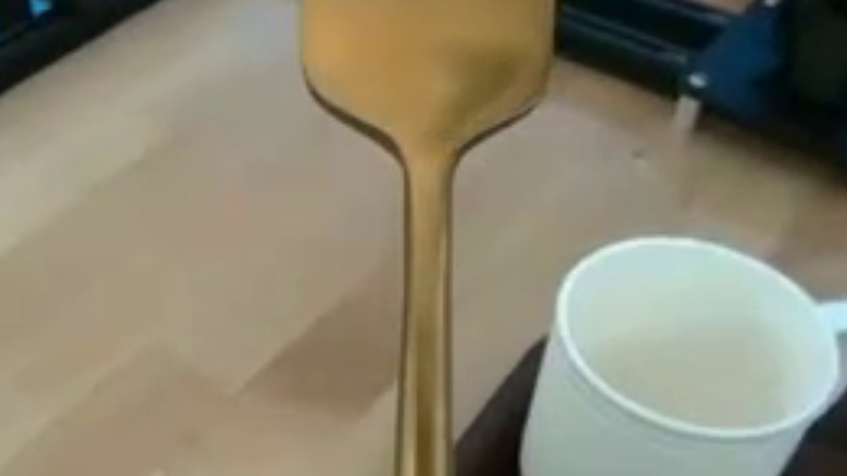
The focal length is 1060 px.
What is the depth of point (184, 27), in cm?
63.0
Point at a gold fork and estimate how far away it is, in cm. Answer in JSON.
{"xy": [425, 47], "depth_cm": 11.9}
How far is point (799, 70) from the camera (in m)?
0.535
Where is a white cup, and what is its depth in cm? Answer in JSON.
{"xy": [702, 357], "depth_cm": 36.2}
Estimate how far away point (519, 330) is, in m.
0.463
